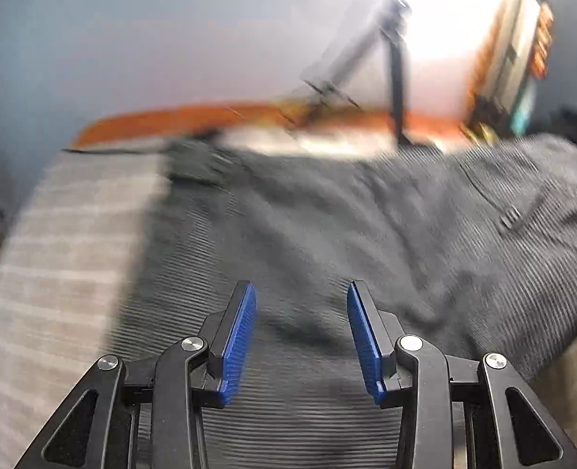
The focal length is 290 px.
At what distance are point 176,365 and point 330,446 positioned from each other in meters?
0.092

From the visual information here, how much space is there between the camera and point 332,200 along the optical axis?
0.796 feet

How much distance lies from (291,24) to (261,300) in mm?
345

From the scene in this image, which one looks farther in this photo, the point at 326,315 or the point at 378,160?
the point at 378,160

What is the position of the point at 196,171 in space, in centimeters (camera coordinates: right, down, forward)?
(-7.7, -5.2, 23.4)

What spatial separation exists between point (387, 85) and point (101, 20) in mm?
450

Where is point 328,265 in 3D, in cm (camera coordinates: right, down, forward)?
(2.7, 2.1, 19.5)

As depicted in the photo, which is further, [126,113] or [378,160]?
[126,113]

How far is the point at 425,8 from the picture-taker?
283 millimetres

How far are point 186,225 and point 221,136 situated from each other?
0.505ft

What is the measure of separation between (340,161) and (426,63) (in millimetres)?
268

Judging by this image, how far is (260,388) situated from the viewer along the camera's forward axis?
141mm

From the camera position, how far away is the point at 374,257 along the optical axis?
209 mm

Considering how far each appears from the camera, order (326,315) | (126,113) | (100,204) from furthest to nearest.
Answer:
(126,113)
(100,204)
(326,315)

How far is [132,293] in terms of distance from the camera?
187mm

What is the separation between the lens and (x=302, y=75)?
37.8cm

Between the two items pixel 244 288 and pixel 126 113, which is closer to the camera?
pixel 244 288

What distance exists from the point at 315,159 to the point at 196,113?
23.6 cm

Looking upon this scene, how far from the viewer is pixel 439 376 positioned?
0.061 metres

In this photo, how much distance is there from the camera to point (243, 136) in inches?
13.12

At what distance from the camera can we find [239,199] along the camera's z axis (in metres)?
0.225

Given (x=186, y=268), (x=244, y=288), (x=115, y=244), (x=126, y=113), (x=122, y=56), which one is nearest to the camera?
(x=244, y=288)

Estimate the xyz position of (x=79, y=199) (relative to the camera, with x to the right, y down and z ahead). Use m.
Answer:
(-0.237, -0.035, 0.270)
